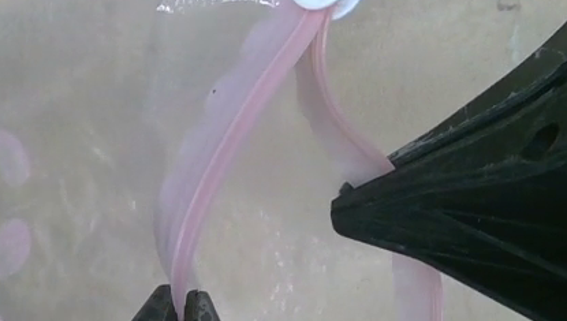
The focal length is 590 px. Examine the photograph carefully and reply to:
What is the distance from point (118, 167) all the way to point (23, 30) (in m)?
0.089

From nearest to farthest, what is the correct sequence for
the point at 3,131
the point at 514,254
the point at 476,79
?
the point at 514,254 < the point at 3,131 < the point at 476,79

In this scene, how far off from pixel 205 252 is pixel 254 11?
0.137 m

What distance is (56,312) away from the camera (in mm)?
326

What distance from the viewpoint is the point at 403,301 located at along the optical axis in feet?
1.165

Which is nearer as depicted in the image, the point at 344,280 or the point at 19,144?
the point at 19,144

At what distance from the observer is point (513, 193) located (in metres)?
0.145

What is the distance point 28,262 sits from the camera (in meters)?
0.322

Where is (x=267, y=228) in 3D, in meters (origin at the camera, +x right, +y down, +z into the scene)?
(-0.011, 0.040, 0.340)

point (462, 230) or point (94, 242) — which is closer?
point (462, 230)

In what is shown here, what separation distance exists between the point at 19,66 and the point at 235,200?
0.140 metres

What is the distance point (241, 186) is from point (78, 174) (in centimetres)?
9.2

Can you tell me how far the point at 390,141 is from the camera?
0.343 meters

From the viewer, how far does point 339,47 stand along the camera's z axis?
33.3cm

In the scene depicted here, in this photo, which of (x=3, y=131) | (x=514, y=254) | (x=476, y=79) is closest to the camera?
(x=514, y=254)

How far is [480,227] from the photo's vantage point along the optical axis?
0.157 metres

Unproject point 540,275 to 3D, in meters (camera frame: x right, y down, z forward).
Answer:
(0.066, 0.030, 0.159)

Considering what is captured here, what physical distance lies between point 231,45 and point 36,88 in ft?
0.360

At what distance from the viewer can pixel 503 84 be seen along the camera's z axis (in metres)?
0.153

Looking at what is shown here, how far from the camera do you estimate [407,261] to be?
1.161 feet

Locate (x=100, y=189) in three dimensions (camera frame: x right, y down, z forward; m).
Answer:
(-0.104, 0.016, 0.324)

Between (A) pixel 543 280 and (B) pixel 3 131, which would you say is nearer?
(A) pixel 543 280

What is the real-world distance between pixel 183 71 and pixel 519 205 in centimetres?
21.6
